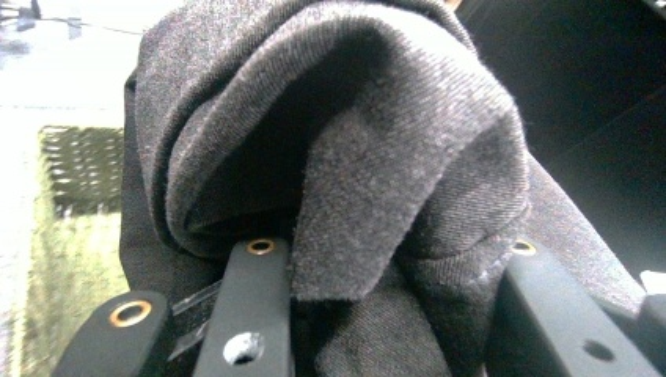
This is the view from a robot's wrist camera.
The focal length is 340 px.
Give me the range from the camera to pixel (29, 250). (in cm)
Somewhere near 22 cm.
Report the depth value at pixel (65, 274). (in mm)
Roughly 305 mm.
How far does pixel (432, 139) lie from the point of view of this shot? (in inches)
About 2 in from the camera.
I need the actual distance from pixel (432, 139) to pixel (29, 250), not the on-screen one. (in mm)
271 mm
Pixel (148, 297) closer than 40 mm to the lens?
No
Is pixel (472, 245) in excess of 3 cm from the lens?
Yes
